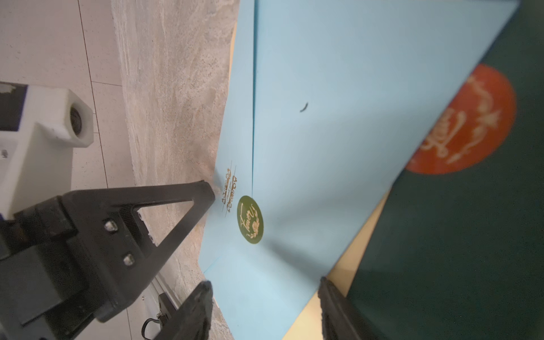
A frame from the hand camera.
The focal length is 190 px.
In this wrist-cam shot, should you move up or down to point straight at the orange-red seal at x=462, y=123?

Up

Is the target, the orange-red seal at x=462, y=123, left or right of where the fingers are?

Right

